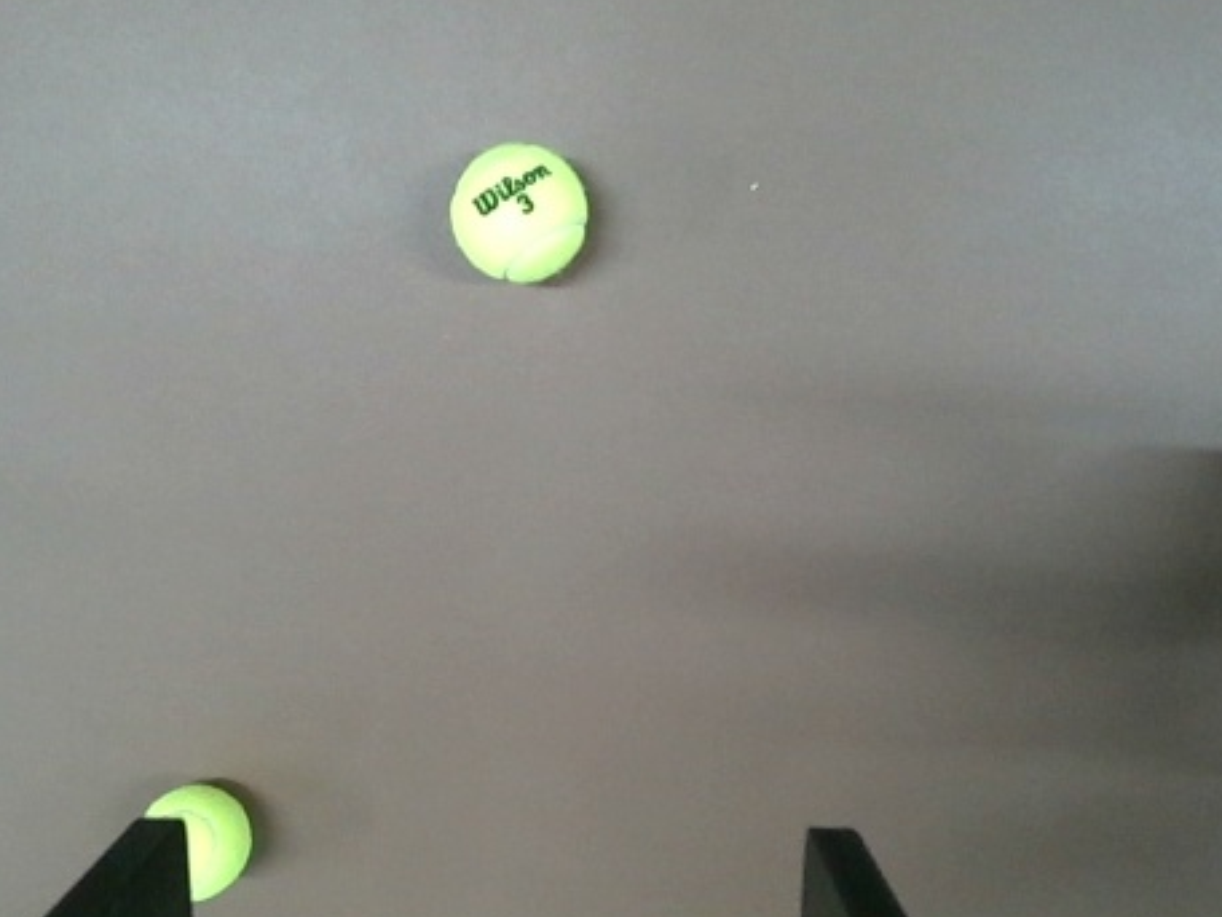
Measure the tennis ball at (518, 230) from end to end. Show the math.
Actual span ≈ 6.7 cm
Edge pixels: (518, 143), (518, 282)
Span in the image = 282 - 143 = 139 px
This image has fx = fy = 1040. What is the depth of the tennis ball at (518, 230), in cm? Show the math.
Distance from the camera = focal length * actual span / span in the image = 1040 * 6.7 / 139 = 50.1 cm
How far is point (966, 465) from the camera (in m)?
0.572
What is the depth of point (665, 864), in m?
0.643
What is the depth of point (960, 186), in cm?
53.9
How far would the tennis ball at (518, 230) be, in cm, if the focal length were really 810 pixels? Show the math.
Distance from the camera = focal length * actual span / span in the image = 810 * 6.7 / 139 = 39.0 cm
